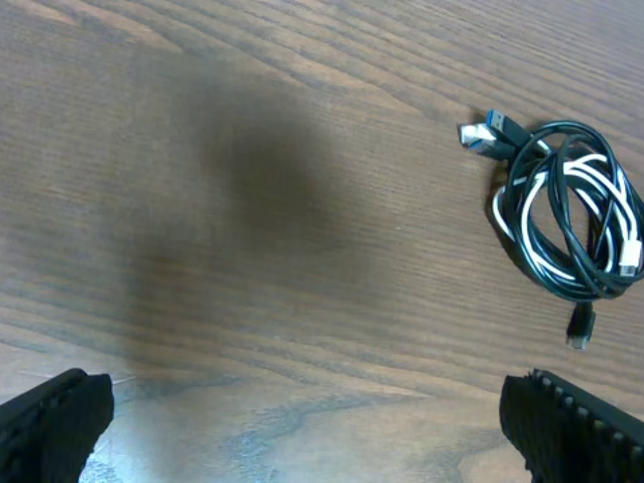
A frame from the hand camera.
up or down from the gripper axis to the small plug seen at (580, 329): Down.
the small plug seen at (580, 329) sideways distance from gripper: 0.176 meters to the right.
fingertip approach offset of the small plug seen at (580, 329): 0.158 meters.
